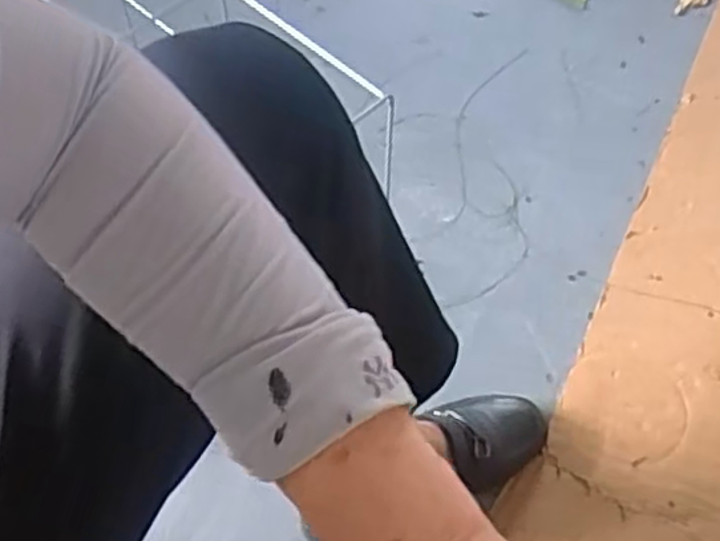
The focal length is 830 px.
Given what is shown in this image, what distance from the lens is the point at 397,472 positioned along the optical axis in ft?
0.934

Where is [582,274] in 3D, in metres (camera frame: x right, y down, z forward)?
(0.239, 0.005, 0.885)

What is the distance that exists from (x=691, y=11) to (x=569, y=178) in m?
0.351

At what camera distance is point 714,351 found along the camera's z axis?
0.832 m

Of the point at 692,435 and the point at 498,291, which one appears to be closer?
the point at 692,435

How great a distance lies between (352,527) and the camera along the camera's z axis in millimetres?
282

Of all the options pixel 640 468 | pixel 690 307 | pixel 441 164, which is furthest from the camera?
pixel 441 164

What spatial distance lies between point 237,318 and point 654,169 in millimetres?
783

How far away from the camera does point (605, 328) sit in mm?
846

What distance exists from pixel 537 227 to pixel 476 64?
0.843ft

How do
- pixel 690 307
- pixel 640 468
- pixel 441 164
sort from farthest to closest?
pixel 441 164 → pixel 690 307 → pixel 640 468

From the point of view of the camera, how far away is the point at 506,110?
3.308 ft

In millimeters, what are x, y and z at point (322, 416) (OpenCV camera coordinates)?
(-13, 50, 278)

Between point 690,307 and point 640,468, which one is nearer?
point 640,468

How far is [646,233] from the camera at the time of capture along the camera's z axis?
902 millimetres

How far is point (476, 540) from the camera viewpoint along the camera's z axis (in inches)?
11.37

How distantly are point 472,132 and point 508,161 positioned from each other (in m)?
0.061

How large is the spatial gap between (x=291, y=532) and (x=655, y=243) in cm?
49.3

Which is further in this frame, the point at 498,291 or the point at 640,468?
the point at 498,291

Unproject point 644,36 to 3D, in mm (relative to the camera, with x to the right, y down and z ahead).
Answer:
(371, -303, 1080)

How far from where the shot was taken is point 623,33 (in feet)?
3.558

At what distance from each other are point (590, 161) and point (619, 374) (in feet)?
0.887

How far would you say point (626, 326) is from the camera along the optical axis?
847mm
